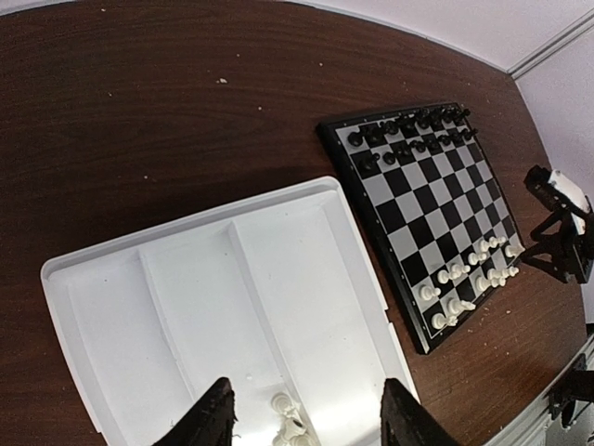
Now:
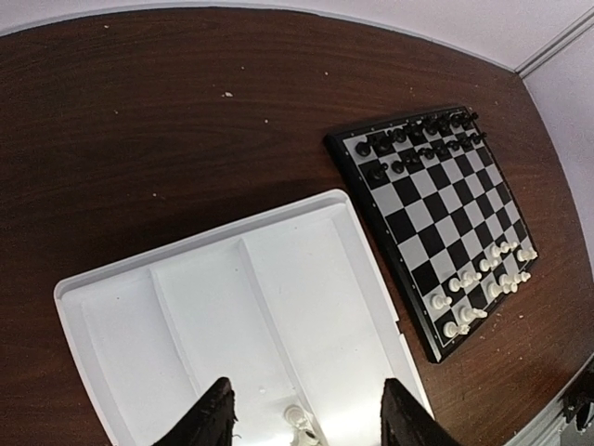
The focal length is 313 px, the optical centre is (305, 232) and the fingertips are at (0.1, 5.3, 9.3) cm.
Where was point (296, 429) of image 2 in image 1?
[283, 417]
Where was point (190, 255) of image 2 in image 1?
[180, 238]
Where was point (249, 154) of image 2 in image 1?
[241, 140]
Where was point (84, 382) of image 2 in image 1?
[69, 365]
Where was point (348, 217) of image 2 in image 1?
[339, 205]
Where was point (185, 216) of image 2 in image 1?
[175, 199]
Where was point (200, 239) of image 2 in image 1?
[190, 221]
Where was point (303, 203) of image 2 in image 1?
[293, 188]
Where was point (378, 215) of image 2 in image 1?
[368, 204]
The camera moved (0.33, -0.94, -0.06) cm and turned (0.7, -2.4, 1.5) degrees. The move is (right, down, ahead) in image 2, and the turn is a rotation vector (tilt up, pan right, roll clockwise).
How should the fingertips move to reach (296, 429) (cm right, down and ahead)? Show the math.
Same point in image 1: (283, 417)
Lens distortion: too large to triangulate
Estimated depth ≈ 25.0 cm
Right of the camera ≈ -0.8 cm
Down from the camera ≈ 18.2 cm
Offset = (right, down, depth) − fingertips = (-0.8, 18.2, 25.0) − (0.1, 5.3, 9.3) = (-0.9, 12.9, 15.7) cm
Would the fingertips close on that exact spot? no
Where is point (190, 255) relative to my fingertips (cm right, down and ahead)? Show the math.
Same point in image 1: (180, 238)
Lens distortion: too large to triangulate
Estimated depth ≈ 24.1 cm
Right of the camera ≈ -9.3 cm
Down from the camera ≈ 1.9 cm
Offset = (right, down, depth) − fingertips = (-9.3, 1.9, 24.1) − (0.1, 5.3, 9.3) = (-9.4, -3.4, 14.8) cm
Would the fingertips close on that exact spot? no
